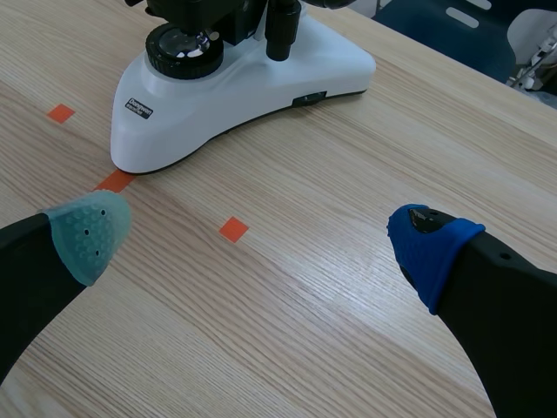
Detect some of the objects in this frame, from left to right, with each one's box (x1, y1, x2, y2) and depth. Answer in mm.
1. orange tape square: [47, 104, 75, 124], 338 mm
2. orange tape square: [94, 170, 136, 193], 311 mm
3. white microscope: [111, 0, 375, 174], 291 mm
4. orange tape square: [219, 217, 249, 243], 304 mm
5. dark blue chair: [373, 0, 557, 83], 977 mm

